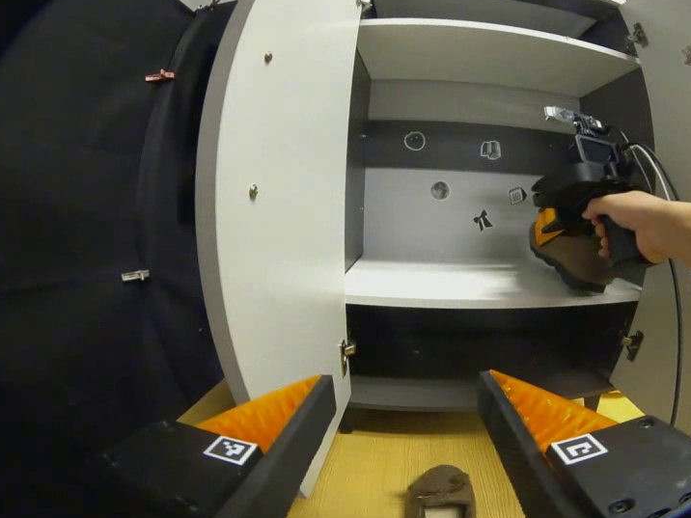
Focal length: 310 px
I'd like the distance from the camera to the open shoe cabinet at (484, 50). In inches, please. 14.4 inches
How far away does pixel (200, 251) sit from the point where this was shot? In inches, please. 6.0 inches
What's the depth of pixel (318, 190) in this frame? In inches, please. 11.5 inches
Estimate the distance between the camera and pixel (275, 231). In inches, please. 8.4 inches
Work out how far pixel (351, 252) is from the camera's viewpoint. In inches, please. 21.4 inches
What's the as-the-crow-flies distance from pixel (318, 190) to the open shoe cabinet at (484, 50)? In inches, please. 16.2 inches
